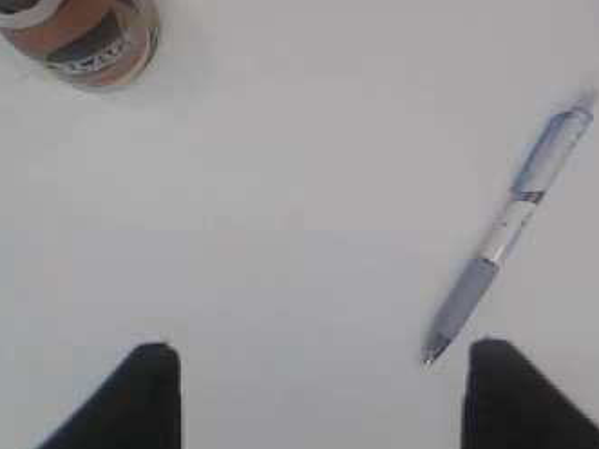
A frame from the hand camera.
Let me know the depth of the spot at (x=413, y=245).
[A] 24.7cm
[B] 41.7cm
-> [B] 41.7cm
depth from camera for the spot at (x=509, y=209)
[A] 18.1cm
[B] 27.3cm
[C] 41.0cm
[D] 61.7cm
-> [C] 41.0cm
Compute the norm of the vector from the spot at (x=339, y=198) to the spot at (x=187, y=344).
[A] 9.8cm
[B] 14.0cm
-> [A] 9.8cm
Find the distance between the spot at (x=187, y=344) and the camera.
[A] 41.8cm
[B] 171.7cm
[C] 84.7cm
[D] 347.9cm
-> [A] 41.8cm
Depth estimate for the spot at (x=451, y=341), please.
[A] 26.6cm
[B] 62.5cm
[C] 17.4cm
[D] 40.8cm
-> [D] 40.8cm
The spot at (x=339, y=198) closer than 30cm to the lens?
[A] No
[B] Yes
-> [A] No
